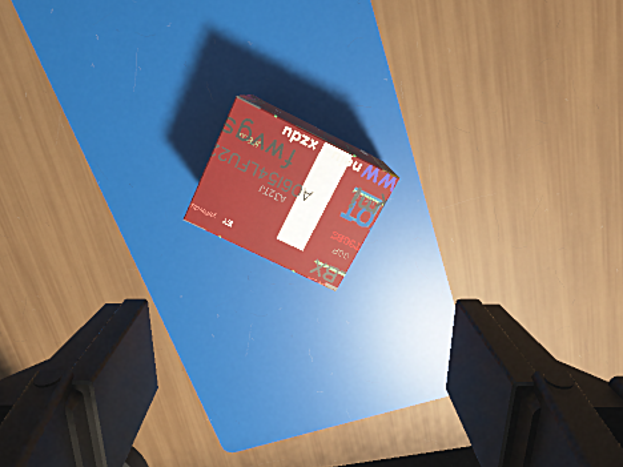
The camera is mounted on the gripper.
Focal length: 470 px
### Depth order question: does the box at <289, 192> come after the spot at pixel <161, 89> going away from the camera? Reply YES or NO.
NO

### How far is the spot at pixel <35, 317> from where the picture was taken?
approximately 37.3 cm

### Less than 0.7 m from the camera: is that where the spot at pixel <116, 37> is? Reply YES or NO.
YES

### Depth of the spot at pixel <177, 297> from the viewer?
approximately 36.6 cm

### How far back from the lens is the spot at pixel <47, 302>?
approximately 37.0 cm

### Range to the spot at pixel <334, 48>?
approximately 31.3 cm

